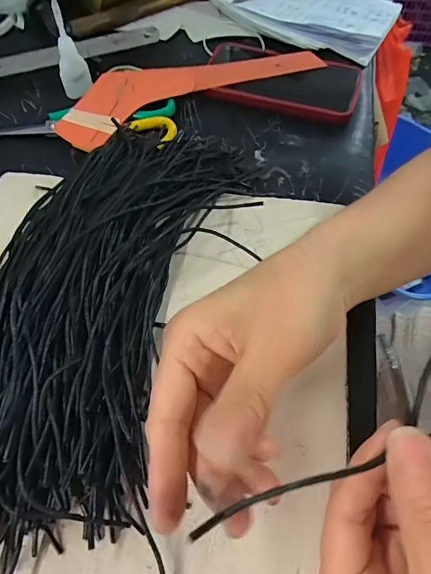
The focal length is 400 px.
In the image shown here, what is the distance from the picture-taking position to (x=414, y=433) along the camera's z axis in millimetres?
143

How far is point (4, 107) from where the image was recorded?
1.456 ft

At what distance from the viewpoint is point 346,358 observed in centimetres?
27.1

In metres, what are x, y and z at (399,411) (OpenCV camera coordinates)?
(0.163, 0.111, 0.353)

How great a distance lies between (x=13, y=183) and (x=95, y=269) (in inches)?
5.76

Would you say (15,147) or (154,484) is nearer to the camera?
(154,484)

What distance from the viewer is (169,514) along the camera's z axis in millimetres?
154

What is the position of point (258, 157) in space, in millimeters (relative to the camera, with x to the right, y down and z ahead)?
(43, -127, 396)

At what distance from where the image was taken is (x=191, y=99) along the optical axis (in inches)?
17.06

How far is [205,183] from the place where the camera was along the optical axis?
325mm

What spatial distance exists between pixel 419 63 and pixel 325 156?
1884mm

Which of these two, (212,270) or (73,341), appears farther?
(212,270)

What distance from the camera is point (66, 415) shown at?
0.778 ft

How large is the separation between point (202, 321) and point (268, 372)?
0.124 ft

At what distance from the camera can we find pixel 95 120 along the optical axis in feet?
1.32

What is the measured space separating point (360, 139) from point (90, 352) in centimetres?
33.6

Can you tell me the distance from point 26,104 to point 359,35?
0.38m

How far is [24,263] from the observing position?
265 mm

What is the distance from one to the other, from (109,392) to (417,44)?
2.23 m

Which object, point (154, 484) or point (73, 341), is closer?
point (154, 484)

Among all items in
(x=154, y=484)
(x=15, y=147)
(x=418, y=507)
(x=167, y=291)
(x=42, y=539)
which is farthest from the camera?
(x=15, y=147)

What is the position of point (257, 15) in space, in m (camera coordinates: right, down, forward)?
(0.051, -0.327, 0.486)

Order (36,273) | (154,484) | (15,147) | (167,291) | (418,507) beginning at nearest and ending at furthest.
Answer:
(418,507) → (154,484) → (36,273) → (167,291) → (15,147)
